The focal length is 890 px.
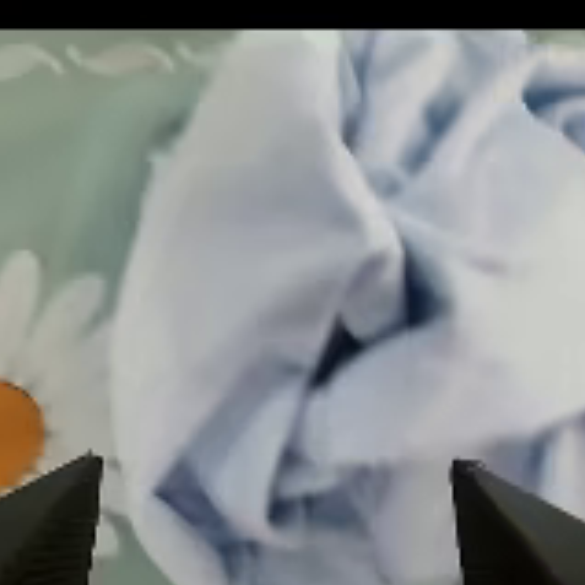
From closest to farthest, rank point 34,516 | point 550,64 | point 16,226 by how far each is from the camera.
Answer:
point 34,516, point 16,226, point 550,64

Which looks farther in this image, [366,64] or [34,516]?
[366,64]

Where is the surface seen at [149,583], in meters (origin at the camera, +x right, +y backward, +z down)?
(-0.049, -0.298, 0.100)

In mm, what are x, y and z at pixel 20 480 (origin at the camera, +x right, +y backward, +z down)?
(-85, -273, 59)

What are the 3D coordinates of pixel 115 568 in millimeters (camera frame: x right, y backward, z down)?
(-59, -292, 93)

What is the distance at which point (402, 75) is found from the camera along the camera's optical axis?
1.031 ft

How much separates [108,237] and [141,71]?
52 mm

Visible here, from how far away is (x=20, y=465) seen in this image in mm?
273

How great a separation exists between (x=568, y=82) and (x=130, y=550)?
9.35 inches

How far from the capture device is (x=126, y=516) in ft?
0.956

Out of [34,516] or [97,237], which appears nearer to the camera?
[34,516]

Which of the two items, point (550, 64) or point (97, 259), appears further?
point (550, 64)

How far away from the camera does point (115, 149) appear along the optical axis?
0.277 m

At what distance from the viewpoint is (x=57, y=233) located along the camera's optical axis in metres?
0.272

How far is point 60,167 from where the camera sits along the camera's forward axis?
0.271 metres

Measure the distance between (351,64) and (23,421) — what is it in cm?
16.1

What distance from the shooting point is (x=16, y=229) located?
0.266 meters

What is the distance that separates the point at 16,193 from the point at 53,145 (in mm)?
18

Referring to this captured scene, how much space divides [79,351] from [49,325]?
1.2 centimetres

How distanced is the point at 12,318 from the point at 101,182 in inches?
1.96

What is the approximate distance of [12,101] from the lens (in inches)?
10.35

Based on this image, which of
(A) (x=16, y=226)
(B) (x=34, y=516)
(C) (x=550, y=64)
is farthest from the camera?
(C) (x=550, y=64)

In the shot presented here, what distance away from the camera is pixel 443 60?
0.321 metres
